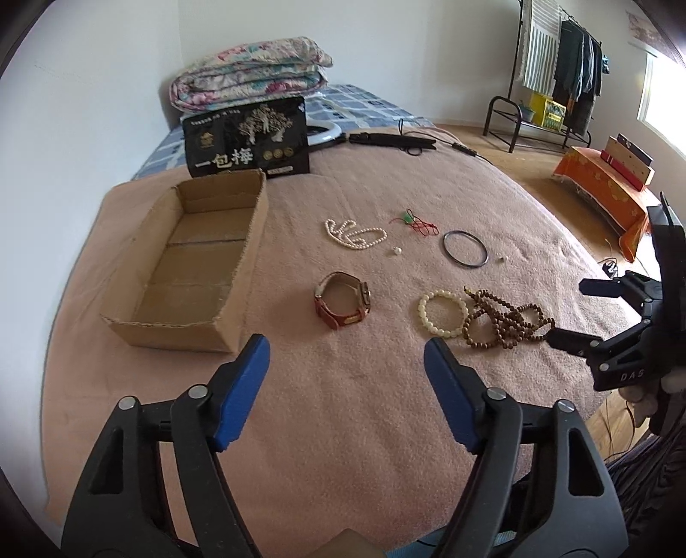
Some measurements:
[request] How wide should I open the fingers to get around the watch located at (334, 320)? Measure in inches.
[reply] 2 in
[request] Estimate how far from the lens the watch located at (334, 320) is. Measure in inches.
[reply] That's 10 in.
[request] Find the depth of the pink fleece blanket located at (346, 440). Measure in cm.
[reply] Somewhere near 19 cm.
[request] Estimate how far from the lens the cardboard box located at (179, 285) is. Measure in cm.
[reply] Looks like 29 cm.
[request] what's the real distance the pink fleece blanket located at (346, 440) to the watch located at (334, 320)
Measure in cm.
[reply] It comes to 11 cm.
